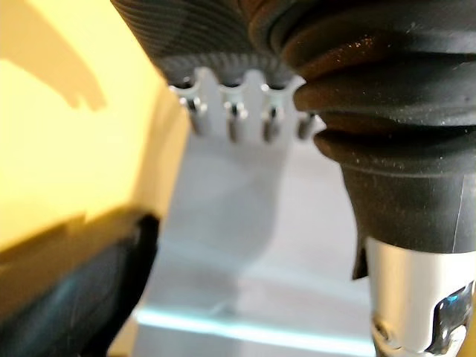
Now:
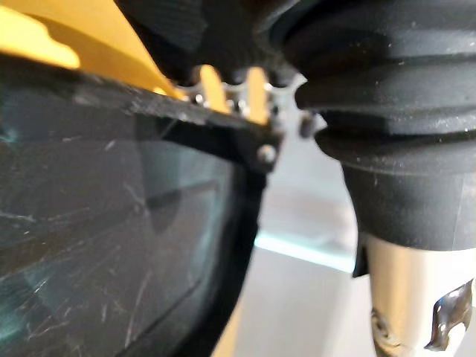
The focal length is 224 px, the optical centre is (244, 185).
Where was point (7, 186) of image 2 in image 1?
out of view
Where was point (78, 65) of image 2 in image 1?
[25, 239]
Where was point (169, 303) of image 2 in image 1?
out of view
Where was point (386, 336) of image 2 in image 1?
on the gripper
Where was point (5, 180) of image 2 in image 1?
out of view
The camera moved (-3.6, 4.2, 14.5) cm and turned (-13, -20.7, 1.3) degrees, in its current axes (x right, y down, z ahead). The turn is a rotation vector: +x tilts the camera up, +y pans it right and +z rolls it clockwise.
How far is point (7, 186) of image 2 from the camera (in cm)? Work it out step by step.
In image 1: out of view, so can't triangulate
Depth by eye ≈ 6.9 cm
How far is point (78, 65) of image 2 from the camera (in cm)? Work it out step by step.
In image 1: (25, 239)
Lens distortion: small
Without the rotation = (25, 239) rotated by (13, 20.7, -1.3) degrees = (149, 184)
Disparity in y = 184 − 65 = 119 px
Pixels from centre = 184 − 185 = -1 px
Depth = (focal length × move down − pixels from centre × move ahead) ÷ disparity = (224 × 4.2 − (-1) × 14.5) ÷ 119 = (940.8 − (-14.5)) ÷ 119 = 955.3 ÷ 119 = 8.0 cm
